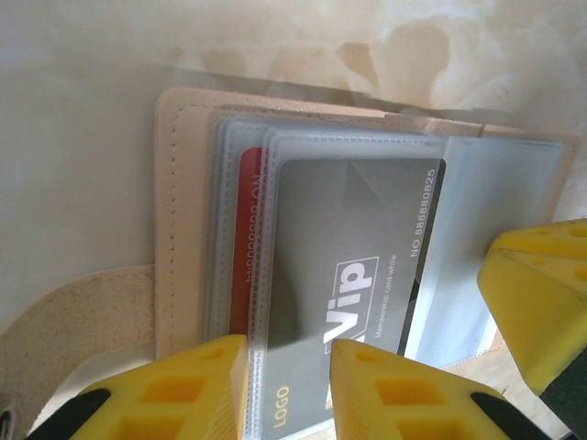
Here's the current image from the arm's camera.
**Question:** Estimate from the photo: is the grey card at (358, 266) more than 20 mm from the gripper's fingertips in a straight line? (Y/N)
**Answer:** Y

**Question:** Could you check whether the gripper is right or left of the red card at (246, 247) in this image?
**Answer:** right

